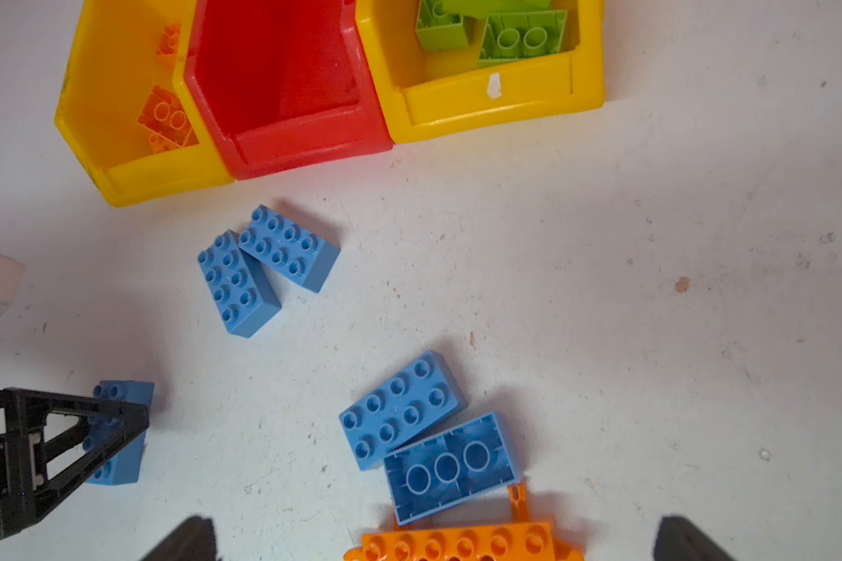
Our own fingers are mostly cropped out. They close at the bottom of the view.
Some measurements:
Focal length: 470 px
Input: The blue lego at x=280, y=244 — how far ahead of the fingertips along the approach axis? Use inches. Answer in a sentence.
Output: Projected onto the approach axis, the distance from the fingertips to the blue lego at x=280, y=244 comes to 8.9in.
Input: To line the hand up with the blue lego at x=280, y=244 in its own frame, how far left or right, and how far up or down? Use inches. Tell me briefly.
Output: Move 4.1in left and 1.4in down.
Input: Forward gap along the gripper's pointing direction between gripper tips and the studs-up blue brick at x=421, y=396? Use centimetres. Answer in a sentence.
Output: Along the gripper's pointing direction, the studs-up blue brick at x=421, y=396 lies ahead of the fingertips by 13.6cm.
